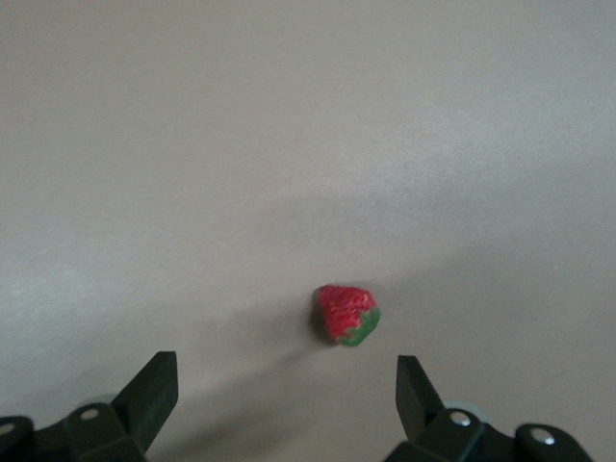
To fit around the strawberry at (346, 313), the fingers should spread 32 mm.
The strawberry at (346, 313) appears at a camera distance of 201 mm.
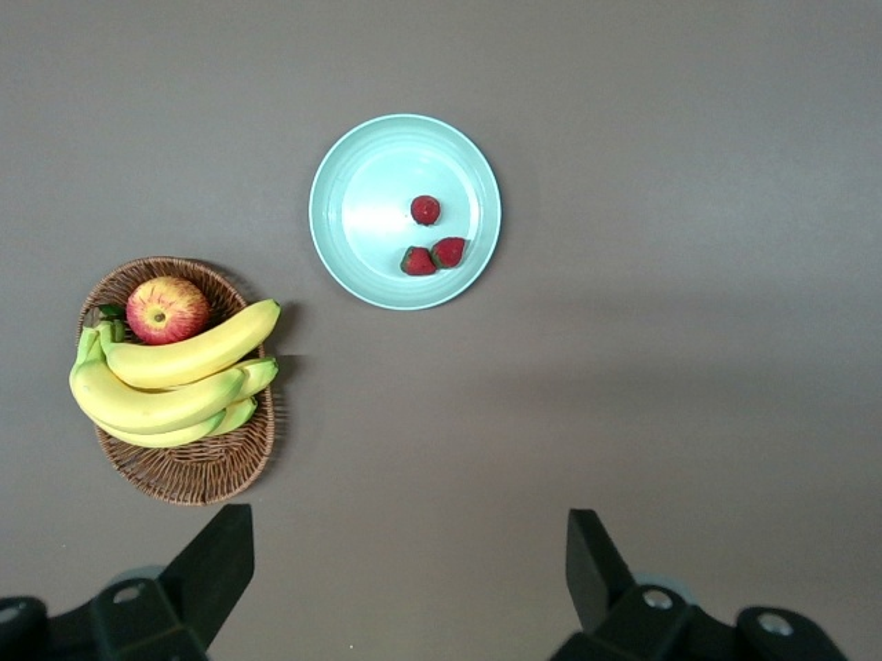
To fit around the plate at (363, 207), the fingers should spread 199 mm.
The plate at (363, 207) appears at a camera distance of 567 mm.
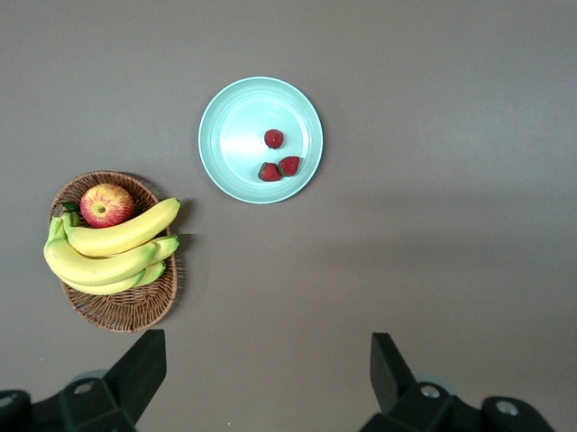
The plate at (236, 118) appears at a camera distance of 566 mm.
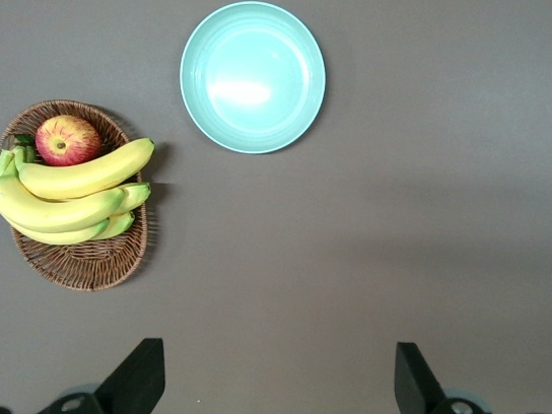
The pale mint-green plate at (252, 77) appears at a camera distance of 549 mm.
